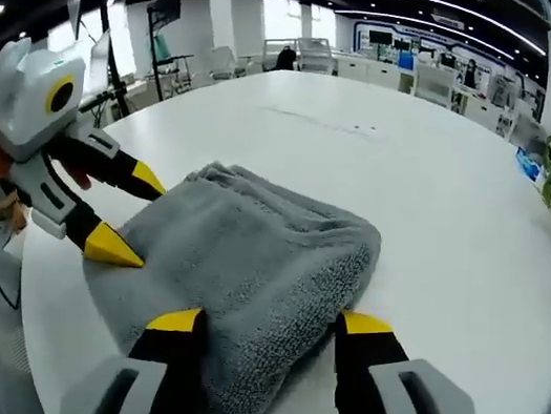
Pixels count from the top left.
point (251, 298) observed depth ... 114 mm
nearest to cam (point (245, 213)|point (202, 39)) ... point (245, 213)
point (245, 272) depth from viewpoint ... 129 mm
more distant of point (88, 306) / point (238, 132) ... point (238, 132)
